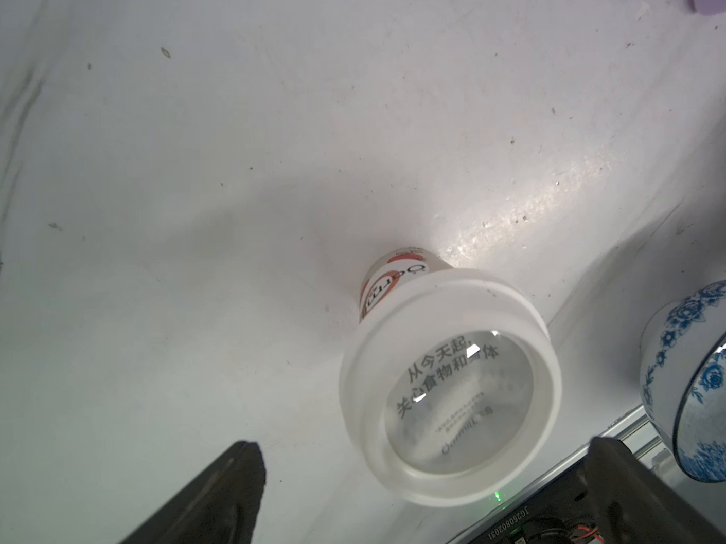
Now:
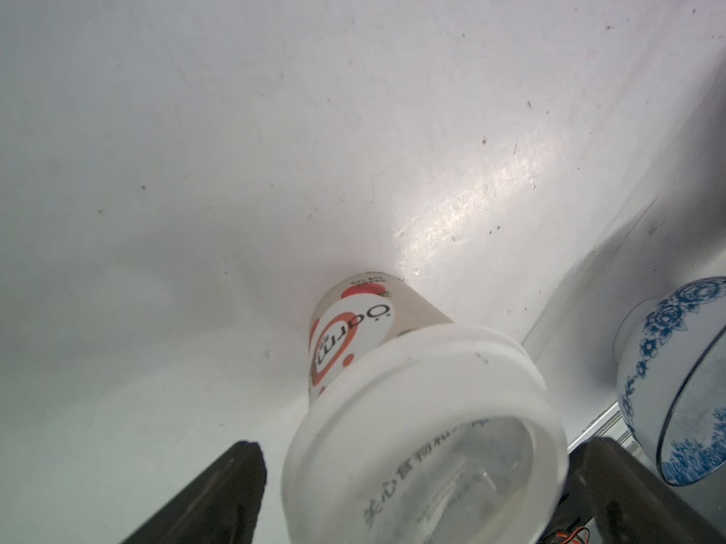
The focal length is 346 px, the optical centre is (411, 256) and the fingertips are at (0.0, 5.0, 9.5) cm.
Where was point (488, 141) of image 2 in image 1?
[515, 142]
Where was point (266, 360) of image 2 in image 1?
[325, 313]
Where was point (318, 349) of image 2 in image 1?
[368, 297]
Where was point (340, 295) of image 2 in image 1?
[386, 261]
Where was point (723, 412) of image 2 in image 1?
out of view
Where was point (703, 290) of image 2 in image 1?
[725, 287]
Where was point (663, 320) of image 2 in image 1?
[684, 313]
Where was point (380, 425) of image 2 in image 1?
[407, 326]
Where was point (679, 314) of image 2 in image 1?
[699, 308]
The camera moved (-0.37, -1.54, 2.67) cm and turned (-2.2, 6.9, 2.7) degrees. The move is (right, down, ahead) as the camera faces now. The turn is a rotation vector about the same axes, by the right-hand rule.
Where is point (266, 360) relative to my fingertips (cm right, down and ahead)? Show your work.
In image 1: (325, 313)
Lens distortion: small
With the camera's turn undone = (325, 313) rotated by (2.2, -6.9, -2.7) degrees = (282, 306)
Shift in y = 306 - 360 = -54 px
Pixels from centre = 306 - 256 = 50 px
Depth = (focal length × move down - pixels from centre × move ahead) / shift = (346 × (-1.54) - 50 × 2.67) / (-54) = (-532.84 - 133.5) / (-54) = -666.34 / (-54) = 12.3 cm
Right of the camera ≈ -5.2 cm
Down from the camera ≈ 3.5 cm
Offset = (right, down, depth) - fingertips = (-5.2, 3.5, 12.3) - (0.0, 5.0, 9.5) = (-5.2, -1.5, 2.8) cm
Is that point where the fingertips would close? no
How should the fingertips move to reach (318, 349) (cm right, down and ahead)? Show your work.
In image 1: (368, 297)
Lens distortion: small
With the camera's turn undone = (368, 297) rotated by (2.2, -6.9, -2.7) degrees = (327, 287)
Shift in y = 287 - 349 = -62 px
Pixels from centre = 287 - 256 = 31 px
Depth = (focal length × move down - pixels from centre × move ahead) / shift = (346 × (-1.54) - 31 × 2.67) / (-62) = (-532.84 - 82.77) / (-62) = -615.61 / (-62) = 9.9 cm
Right of the camera ≈ -2.7 cm
Down from the camera ≈ 2.5 cm
Offset = (right, down, depth) - fingertips = (-2.7, 2.5, 9.9) - (0.0, 5.0, 9.5) = (-2.7, -2.5, 0.4) cm
Is that point where the fingertips would close? no
